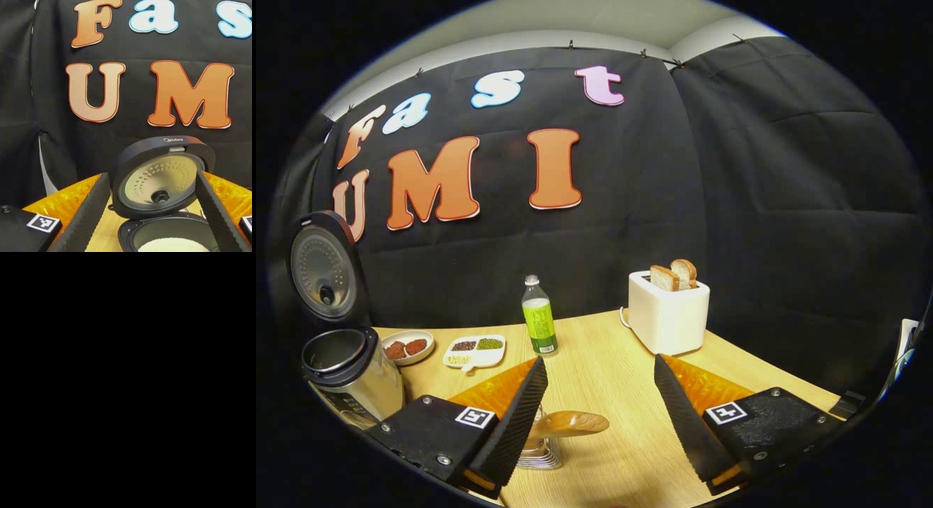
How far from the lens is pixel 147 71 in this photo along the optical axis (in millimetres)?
748

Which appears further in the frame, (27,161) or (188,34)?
(27,161)

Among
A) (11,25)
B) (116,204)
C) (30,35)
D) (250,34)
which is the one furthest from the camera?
(30,35)

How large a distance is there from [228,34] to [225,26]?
4.9cm

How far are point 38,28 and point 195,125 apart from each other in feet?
3.461

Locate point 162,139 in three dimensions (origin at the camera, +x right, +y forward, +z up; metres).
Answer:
(0.065, 0.325, -0.027)

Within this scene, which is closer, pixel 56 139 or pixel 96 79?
pixel 96 79

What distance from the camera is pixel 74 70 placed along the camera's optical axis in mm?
858

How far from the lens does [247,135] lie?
0.679 m

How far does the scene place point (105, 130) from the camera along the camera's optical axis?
871 mm

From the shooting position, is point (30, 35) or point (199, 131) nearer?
point (199, 131)

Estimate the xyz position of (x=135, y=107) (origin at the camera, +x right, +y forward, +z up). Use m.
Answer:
(0.038, 0.796, 0.092)

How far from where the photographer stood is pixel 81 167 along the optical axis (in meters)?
1.028

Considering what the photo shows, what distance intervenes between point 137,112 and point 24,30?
33.20 inches

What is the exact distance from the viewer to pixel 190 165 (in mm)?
374

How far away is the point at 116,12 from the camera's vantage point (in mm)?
750

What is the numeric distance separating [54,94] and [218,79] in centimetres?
83.3

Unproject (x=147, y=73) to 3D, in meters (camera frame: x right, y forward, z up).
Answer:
(0.090, 0.750, 0.254)

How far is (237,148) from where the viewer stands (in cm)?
70.0

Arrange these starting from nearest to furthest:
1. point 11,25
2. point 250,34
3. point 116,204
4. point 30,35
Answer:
1. point 116,204
2. point 250,34
3. point 11,25
4. point 30,35

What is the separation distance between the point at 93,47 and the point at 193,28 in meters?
0.492

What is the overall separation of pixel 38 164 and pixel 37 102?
0.407 meters

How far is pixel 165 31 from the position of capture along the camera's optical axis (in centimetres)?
70.5
